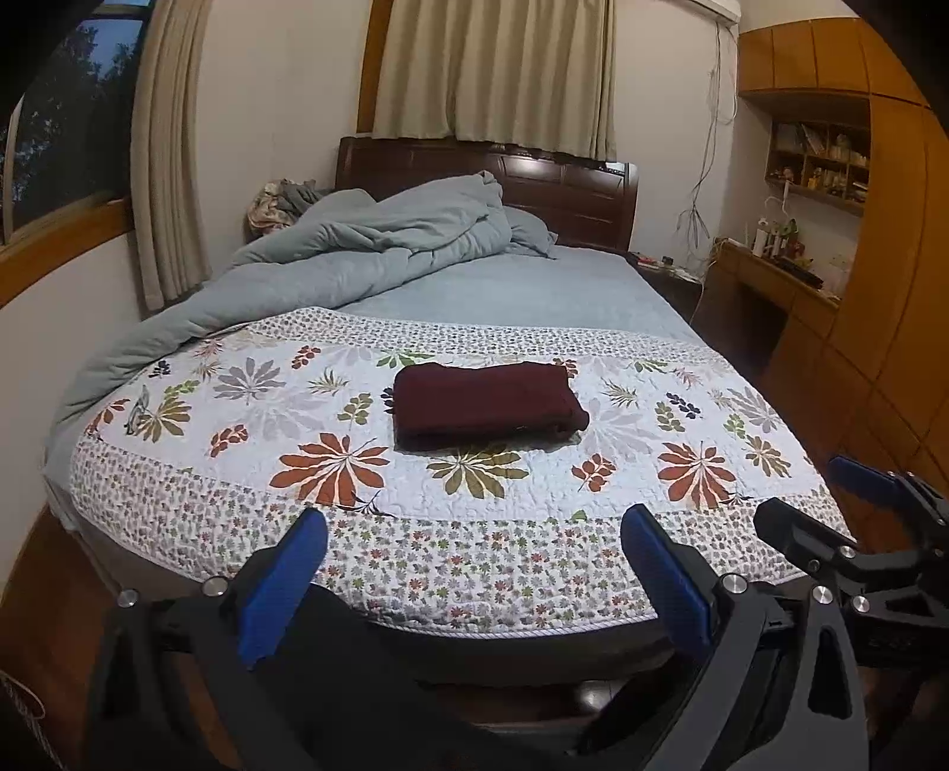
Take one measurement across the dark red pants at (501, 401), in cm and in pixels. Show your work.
Actual size: about 32.6 cm
Opposite edges: (390, 409), (576, 396)
Size in pixels = sqrt((576 - 390)^2 + (409 - 396)^2) = 186 px
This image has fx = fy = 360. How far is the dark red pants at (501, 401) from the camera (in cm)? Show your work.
Depth = focal length * actual size / size in pixels = 360 * 32.6 / 186 = 63.1 cm
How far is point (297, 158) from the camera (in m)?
1.662
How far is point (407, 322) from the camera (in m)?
0.955
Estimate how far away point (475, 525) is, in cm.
45.2
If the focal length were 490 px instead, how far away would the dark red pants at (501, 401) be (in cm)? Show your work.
Depth = focal length * actual size / size in pixels = 490 * 32.6 / 186 = 85.9 cm
